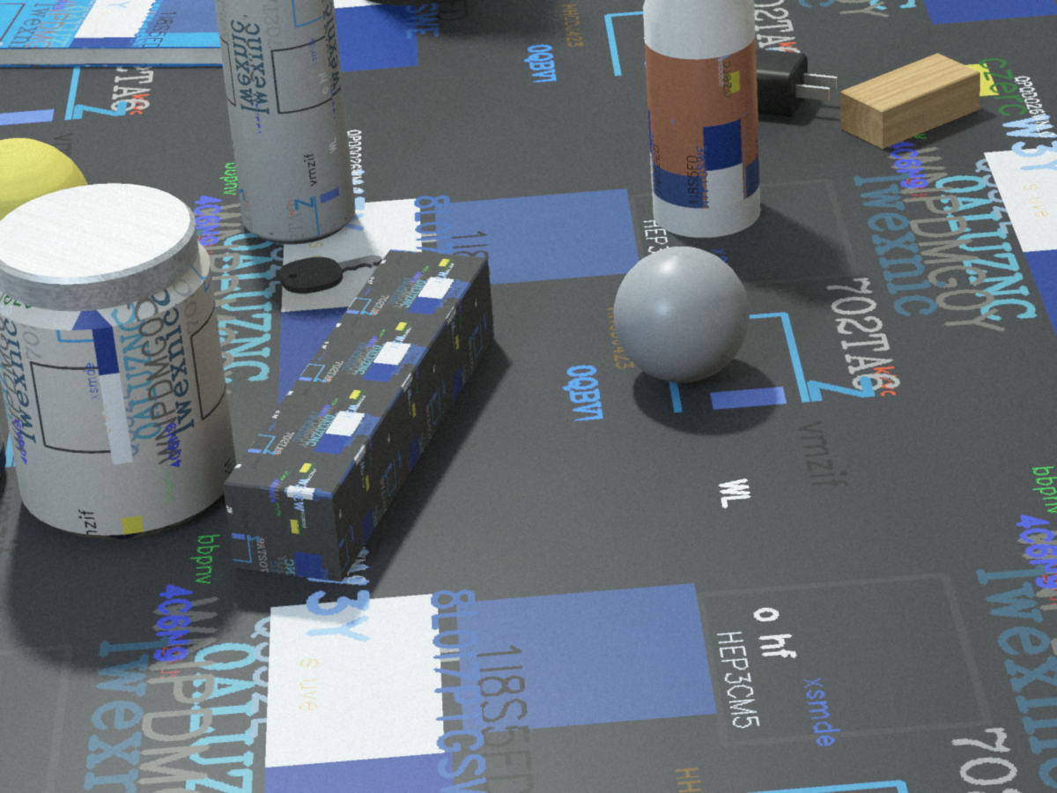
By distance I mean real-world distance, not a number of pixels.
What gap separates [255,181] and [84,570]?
0.270 meters

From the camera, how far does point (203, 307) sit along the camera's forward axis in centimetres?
121.4

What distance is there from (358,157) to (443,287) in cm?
21.9

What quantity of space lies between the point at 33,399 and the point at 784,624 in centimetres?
30.2

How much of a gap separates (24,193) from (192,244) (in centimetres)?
20.4

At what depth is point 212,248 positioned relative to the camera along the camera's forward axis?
1447 mm

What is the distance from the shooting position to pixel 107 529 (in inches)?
48.43

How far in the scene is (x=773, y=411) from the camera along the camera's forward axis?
50.83 inches

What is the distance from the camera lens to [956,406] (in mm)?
1285

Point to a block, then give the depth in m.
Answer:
(910, 100), 1.487 m

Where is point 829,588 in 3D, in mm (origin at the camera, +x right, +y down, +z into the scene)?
(113, 72, 1179)

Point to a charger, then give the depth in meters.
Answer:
[787,82], 1.513 meters

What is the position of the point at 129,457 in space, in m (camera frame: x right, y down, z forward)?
(-0.155, 0.024, 1.214)

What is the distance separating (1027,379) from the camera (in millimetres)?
1300

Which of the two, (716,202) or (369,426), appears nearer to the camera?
(369,426)

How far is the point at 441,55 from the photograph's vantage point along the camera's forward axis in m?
1.615

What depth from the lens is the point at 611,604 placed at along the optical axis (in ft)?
3.868

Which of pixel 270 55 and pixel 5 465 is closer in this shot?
pixel 5 465

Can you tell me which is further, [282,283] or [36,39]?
[36,39]
